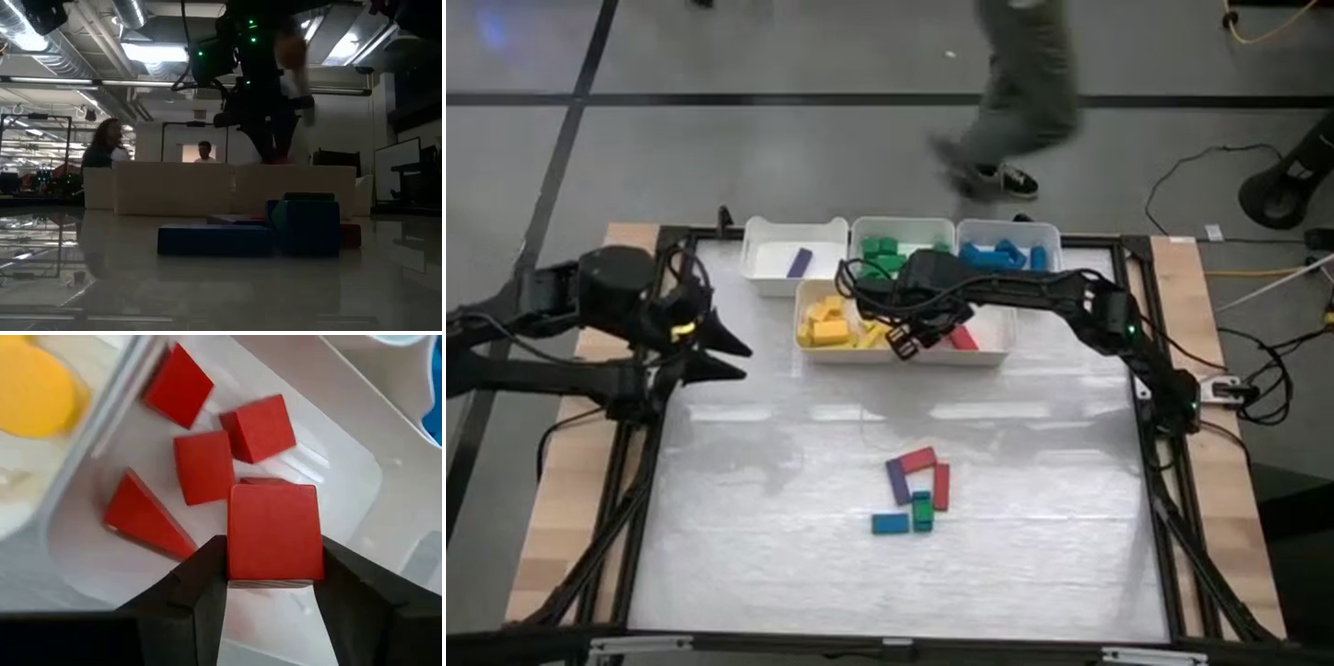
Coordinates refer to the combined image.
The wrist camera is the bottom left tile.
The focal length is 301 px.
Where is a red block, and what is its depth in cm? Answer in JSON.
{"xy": [274, 534], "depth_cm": 9.4}
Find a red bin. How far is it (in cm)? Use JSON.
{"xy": [350, 481], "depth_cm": 22.3}
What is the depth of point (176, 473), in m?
0.179
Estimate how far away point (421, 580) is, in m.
0.183
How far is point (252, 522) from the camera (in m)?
0.095
